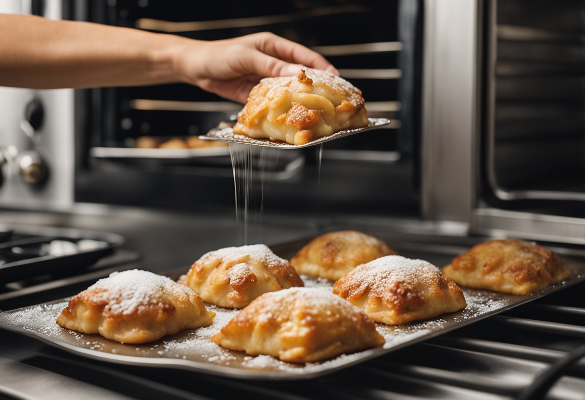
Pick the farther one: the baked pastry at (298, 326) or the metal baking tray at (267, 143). It would be the metal baking tray.
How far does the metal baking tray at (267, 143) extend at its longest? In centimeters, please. Somewhere around 15.5 centimeters.
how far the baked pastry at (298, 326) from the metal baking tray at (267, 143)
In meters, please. Roughly 0.180 meters in a straight line.
